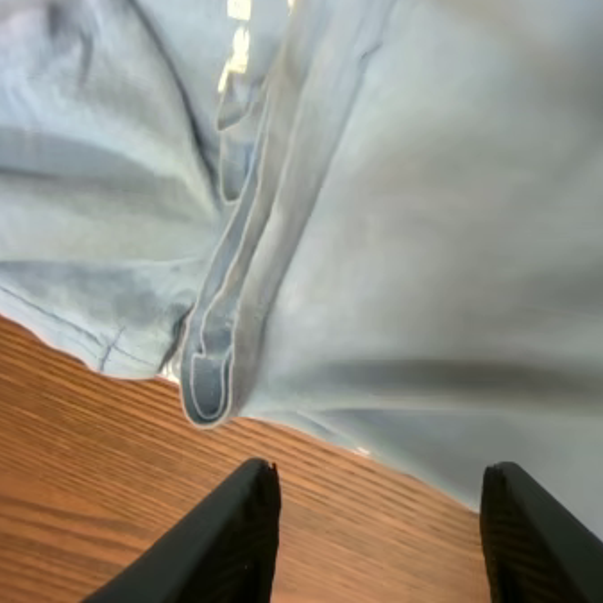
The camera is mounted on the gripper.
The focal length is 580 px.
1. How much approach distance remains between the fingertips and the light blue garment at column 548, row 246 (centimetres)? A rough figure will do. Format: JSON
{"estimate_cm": 11}
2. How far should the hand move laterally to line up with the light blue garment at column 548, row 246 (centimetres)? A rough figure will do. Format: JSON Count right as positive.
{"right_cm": 6}
